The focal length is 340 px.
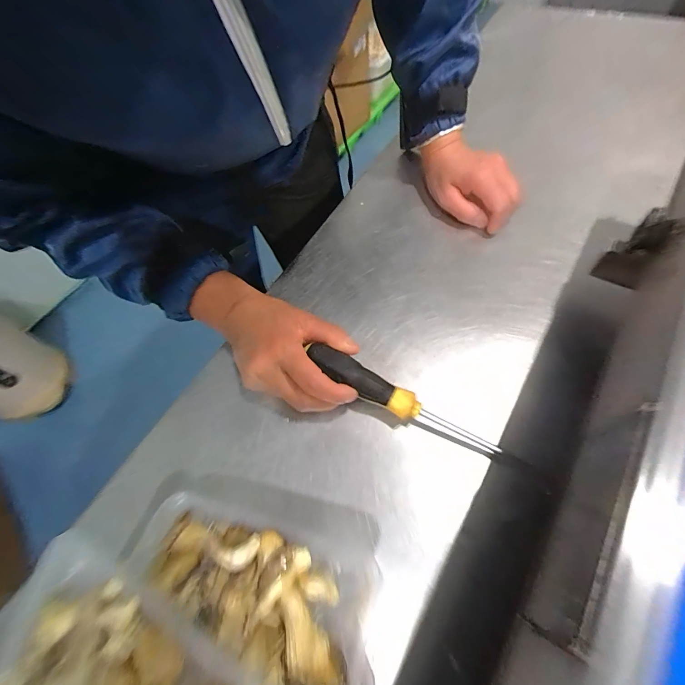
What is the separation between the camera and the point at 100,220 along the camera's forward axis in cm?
30.0

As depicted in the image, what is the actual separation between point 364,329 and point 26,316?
1573 mm

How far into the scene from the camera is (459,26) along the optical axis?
1.129 ft

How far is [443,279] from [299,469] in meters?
0.251

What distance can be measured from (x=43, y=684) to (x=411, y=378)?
0.298 meters

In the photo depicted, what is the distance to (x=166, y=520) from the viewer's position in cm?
24.3

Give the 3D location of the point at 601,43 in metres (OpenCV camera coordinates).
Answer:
(0.451, -0.521, 0.600)

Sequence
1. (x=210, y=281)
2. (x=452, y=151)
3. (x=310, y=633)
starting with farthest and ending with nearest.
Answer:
(x=452, y=151) → (x=210, y=281) → (x=310, y=633)

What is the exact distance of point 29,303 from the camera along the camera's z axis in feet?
4.575

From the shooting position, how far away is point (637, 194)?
407mm

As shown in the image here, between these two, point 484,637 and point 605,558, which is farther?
point 484,637

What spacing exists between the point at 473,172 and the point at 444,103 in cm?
8.2

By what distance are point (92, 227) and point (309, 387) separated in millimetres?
236

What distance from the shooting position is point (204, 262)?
0.322m

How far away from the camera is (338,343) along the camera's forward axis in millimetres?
297

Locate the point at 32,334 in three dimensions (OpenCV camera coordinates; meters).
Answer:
(-1.145, -0.029, 1.271)

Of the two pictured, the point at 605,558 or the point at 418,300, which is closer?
the point at 605,558

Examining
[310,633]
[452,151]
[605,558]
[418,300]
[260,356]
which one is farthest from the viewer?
[452,151]

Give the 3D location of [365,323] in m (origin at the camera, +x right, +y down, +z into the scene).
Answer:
(0.024, -0.019, 0.353)

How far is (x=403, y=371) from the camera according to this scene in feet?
1.085

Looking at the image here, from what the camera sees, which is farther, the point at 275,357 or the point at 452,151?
the point at 452,151

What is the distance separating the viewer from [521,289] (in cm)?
36.5

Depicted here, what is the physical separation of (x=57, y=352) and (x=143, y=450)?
123.5cm
